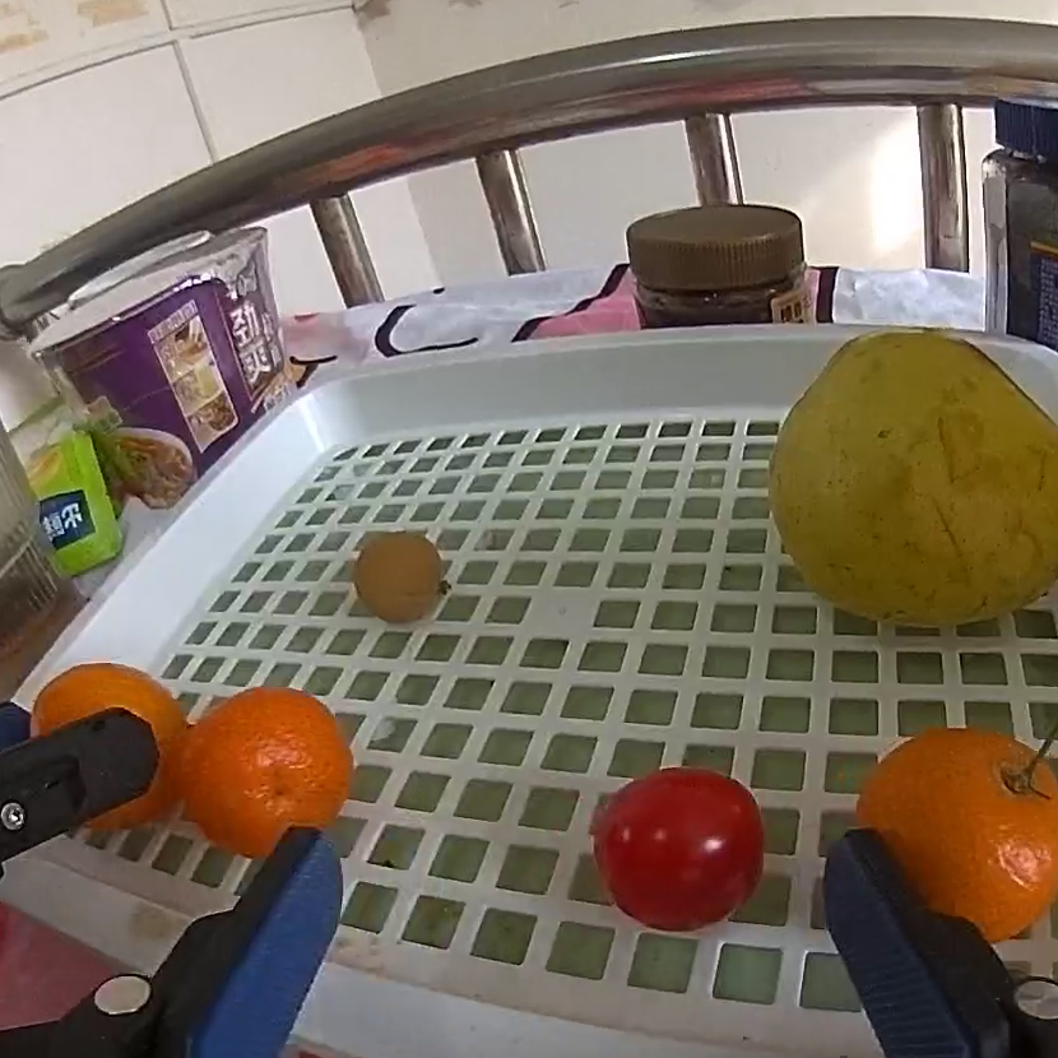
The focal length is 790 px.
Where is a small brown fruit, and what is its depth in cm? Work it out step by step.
Location: (399, 574)
Edge pixels: (349, 577), (445, 577)
Span in pixels = 445 - 349 = 96 px
Actual span: about 2.7 cm
Distance = focal length * actual span / span in pixels = 790 * 2.7 / 96 = 22.2 cm
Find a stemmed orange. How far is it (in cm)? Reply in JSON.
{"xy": [970, 826], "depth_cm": 10.6}
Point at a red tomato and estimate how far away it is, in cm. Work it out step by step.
Location: (680, 848)
Edge pixels: (601, 879), (761, 819)
Span in pixels = sqrt((761 - 601)^2 + (879 - 819)^2) = 171 px
Actual span: about 2.9 cm
Distance = focal length * actual span / span in pixels = 790 * 2.9 / 171 = 13.4 cm
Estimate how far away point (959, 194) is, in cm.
37.7
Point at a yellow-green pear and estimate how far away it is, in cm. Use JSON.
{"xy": [928, 478], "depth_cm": 13.8}
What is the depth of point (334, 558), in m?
0.254
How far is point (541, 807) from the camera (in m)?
0.164
